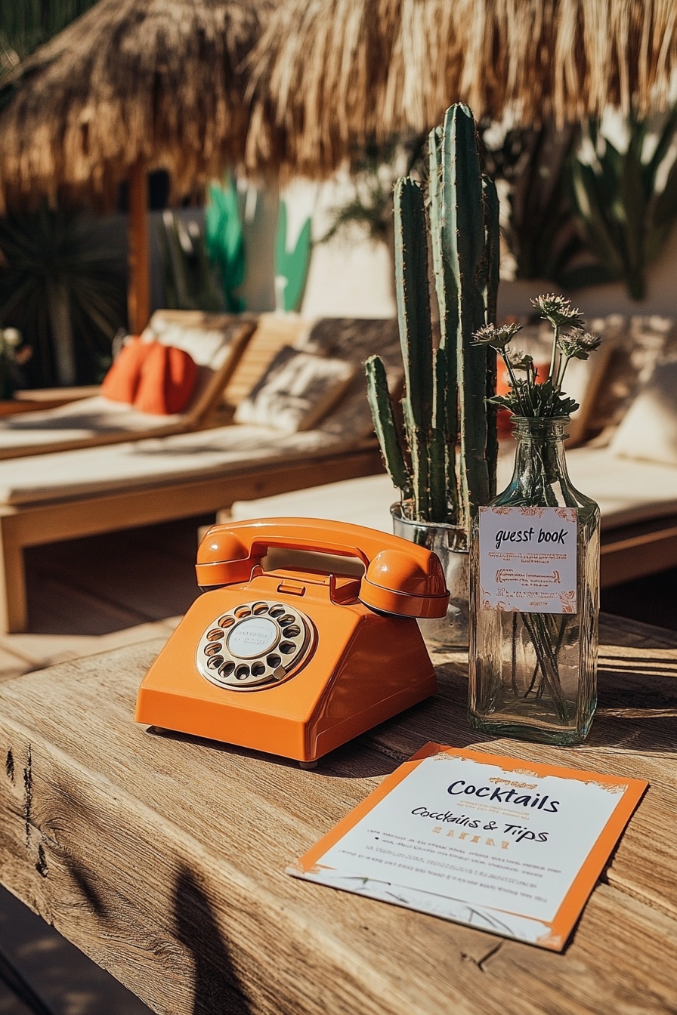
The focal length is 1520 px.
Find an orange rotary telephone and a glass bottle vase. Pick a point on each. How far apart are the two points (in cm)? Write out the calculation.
Orange rotary telephone: pixel (296, 640), depth ~ 96.0 cm
Glass bottle vase: pixel (530, 643), depth ~ 93.7 cm
Offset in the image plane ~ 14.5 cm
Depth offset = 96.0 - 93.7 = 2.3 cm
Straight-line distance = sqrt(offset in the image plane**2 + depth offset**2) = sqrt(14.5**2 + 2.3**2) = 14.7 cm
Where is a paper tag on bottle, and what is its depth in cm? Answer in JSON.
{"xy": [528, 559], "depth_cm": 92.1}
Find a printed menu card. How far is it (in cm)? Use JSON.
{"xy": [479, 840], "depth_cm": 82.9}
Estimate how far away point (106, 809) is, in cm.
89.4
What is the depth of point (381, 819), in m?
0.852
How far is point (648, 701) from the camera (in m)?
1.012
